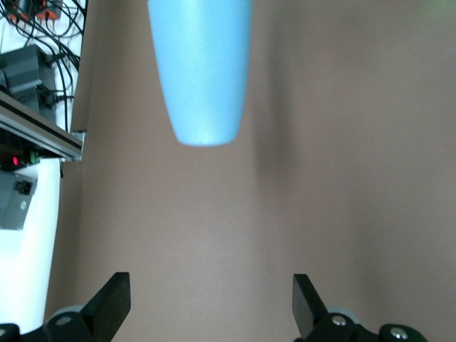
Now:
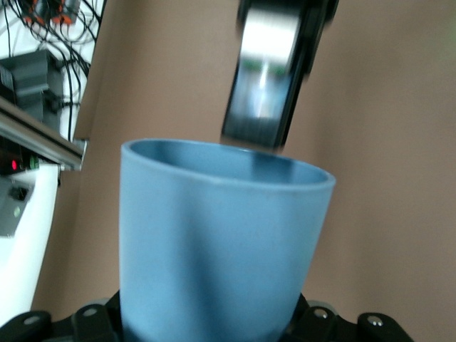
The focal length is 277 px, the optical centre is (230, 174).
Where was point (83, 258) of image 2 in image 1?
[92, 244]
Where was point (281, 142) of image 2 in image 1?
moved
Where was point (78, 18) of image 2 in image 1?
[62, 12]
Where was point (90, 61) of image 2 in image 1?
[79, 54]
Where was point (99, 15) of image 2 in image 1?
[83, 7]
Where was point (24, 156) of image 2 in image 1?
[25, 151]
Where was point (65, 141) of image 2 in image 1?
[65, 133]
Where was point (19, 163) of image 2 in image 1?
[20, 159]
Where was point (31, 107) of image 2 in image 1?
[27, 103]
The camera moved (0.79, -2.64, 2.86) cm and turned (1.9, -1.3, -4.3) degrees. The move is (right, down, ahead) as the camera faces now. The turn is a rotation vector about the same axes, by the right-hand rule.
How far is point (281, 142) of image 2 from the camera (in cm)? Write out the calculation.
Match in image 1: it moved, so can't triangulate
Depth ~ 15.2 cm
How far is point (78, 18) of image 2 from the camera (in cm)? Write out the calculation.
Match in image 1: (62, 12)
Lens distortion: small
With the camera's turn undone = (62, 12) rotated by (-1.9, 1.3, 4.3) degrees = (85, 15)
Parallax in x = 85 - 78 = 7 px, too small to triangulate
Depth ~ 76.0 cm
